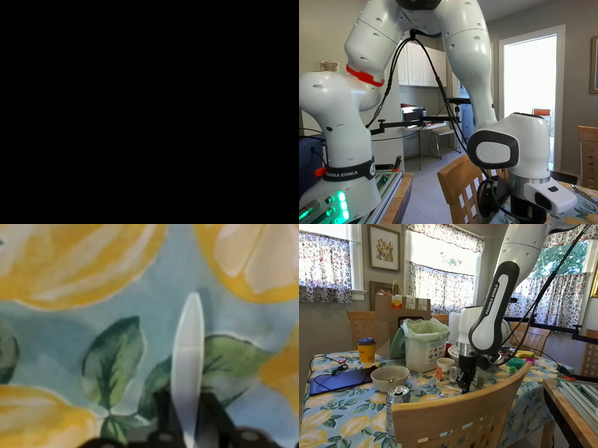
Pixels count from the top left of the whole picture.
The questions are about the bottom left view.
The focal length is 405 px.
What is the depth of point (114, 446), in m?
0.118
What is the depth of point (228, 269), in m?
0.153
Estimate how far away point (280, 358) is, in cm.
16.2
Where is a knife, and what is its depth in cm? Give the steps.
Position in the image: (189, 363)
Edges: (171, 372), (201, 375)
Size in the image = √((201 − 171)² + (375 − 372)²) = 30 px
Physical size ≈ 1.2 cm
Depth = focal length × physical size / size in the image = 405 × 1.2 / 30 = 16.2 cm
